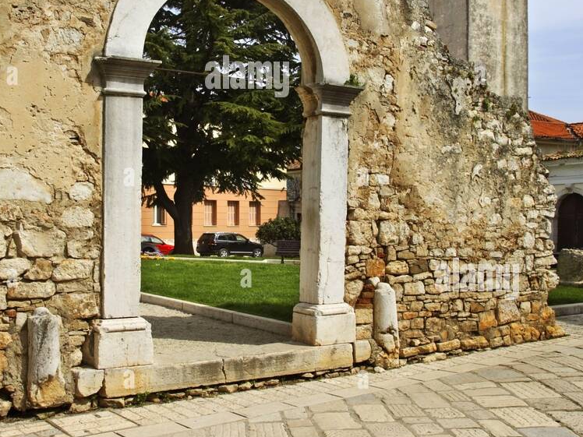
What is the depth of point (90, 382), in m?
5.711
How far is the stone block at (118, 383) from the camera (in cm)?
579.7
